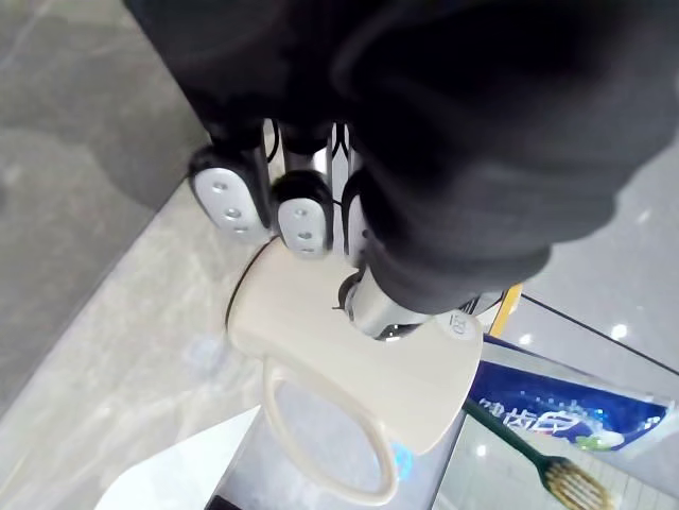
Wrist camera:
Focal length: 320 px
Looking at this photo, would you say the surface at (357, 192) is nearer to the camera than the surface at (286, 160)? Reply YES or NO. YES
Depth reading at the surface at (45, 379)? Reply in plain English. It's about 11.4 centimetres away.
Find the depth of the surface at (319, 196). Reply in plain English. Roughly 10.1 centimetres.
Could you estimate how far the surface at (372, 235) is from the camera? Reply in plain English. 7.8 centimetres or so.
